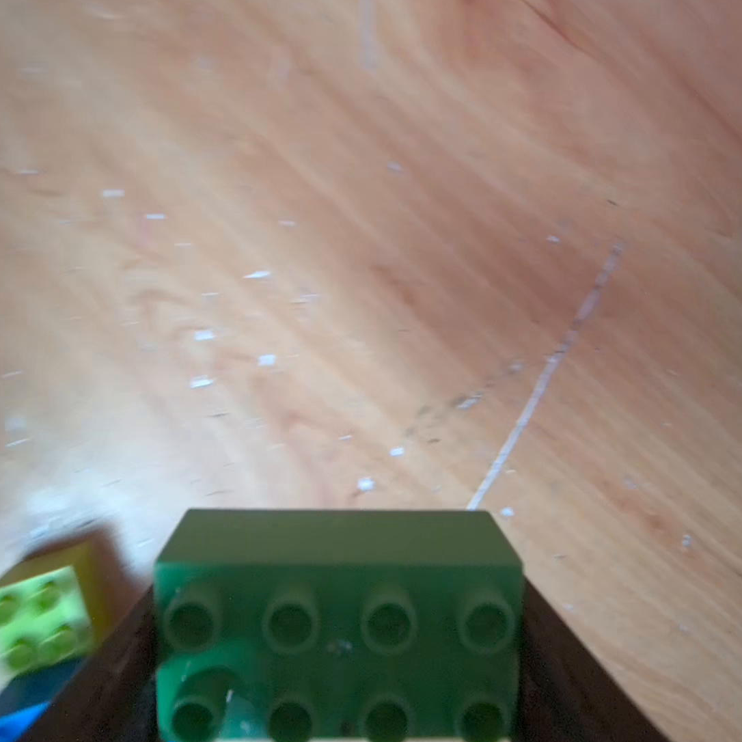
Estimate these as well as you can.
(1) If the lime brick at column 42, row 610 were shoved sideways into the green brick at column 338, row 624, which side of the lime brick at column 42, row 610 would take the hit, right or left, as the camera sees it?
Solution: right
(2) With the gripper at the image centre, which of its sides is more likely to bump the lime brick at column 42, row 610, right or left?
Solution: left
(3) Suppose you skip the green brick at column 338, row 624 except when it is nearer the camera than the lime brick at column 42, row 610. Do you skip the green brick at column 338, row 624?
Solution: no
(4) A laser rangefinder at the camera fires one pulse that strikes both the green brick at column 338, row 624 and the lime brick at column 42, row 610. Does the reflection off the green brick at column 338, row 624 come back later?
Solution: no
